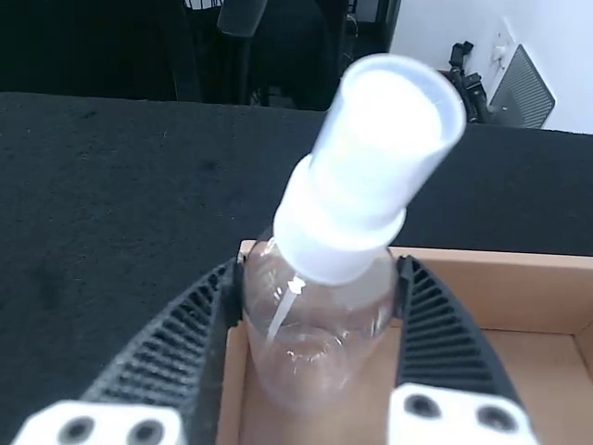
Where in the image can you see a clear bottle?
[309,357]

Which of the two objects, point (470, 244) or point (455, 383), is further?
point (470, 244)

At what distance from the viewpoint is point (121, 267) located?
0.207 metres

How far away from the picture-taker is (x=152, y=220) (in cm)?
22.5

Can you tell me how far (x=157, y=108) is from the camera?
284 millimetres

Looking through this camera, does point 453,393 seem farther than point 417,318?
No

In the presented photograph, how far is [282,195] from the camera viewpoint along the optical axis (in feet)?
0.782

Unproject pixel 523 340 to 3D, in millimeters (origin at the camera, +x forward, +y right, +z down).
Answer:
(188, 104, 55)

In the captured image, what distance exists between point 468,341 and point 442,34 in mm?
1511

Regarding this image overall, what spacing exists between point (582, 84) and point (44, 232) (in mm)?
911

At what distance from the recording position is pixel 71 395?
16.9cm

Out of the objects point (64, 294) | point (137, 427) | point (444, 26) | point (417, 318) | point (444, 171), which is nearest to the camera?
point (137, 427)

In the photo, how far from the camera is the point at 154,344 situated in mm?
90

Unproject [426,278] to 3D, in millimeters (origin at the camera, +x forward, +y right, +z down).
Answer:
(118, 38, 17)

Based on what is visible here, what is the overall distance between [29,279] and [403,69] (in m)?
0.198

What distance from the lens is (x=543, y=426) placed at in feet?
0.538

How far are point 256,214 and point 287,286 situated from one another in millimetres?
124

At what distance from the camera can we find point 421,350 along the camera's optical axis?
3.64 inches
